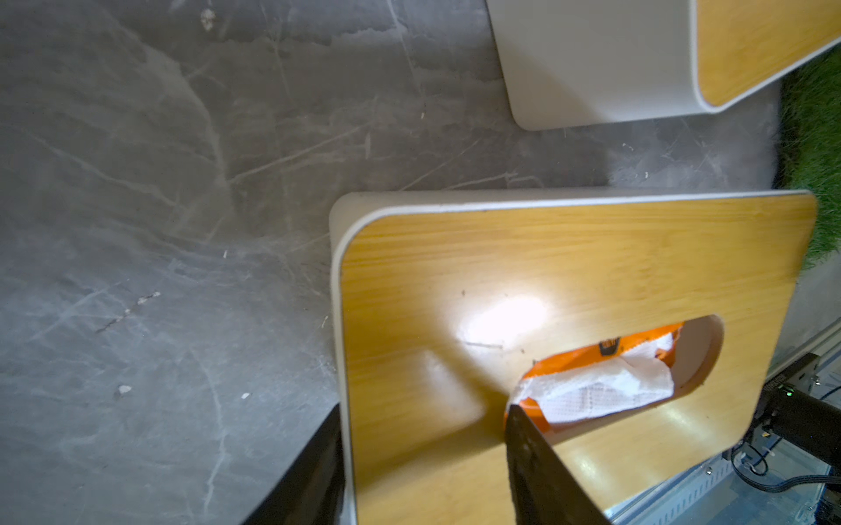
<question>Sideways move to line up with the tissue box at (501, 253), please. Measure in millimeters. Reply in plain English.</question>
<answer>The TCP must translate sideways to align with the tissue box at (501, 253), by 21 millimetres to the right.</answer>
<question>If the hand keeps moving straight where it points, how far until the fingertips are level with the tissue box at (501, 253), in millimeters? Reply in plain English.</question>
<answer>The gripper's remaining advance to be level with the tissue box at (501, 253) is 8 millimetres.</answer>
<question>Relative to the claw's center line in the wrist camera, how far up or down is the tissue box at (501, 253), in millimeters? Reply in plain English.</question>
<answer>According to the wrist camera, the tissue box at (501, 253) sits relative to the claw's center line at 52 millimetres up.</answer>
